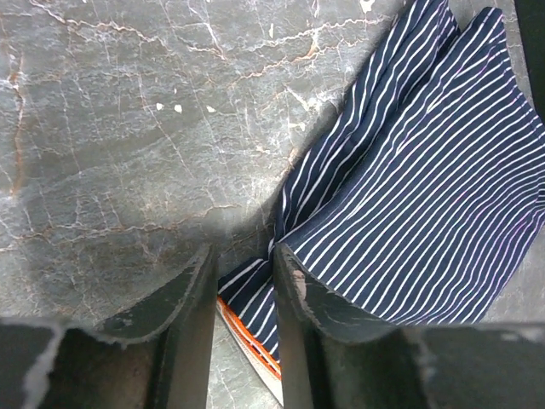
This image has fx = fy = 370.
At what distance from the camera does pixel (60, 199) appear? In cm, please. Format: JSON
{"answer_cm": 11.7}
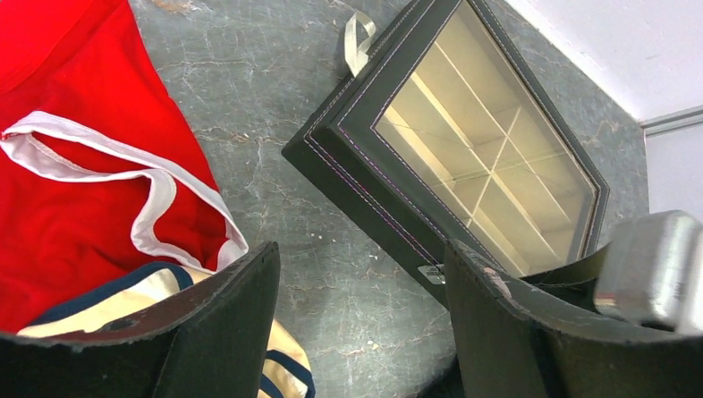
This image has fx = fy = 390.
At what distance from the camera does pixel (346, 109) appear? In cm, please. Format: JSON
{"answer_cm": 26.7}
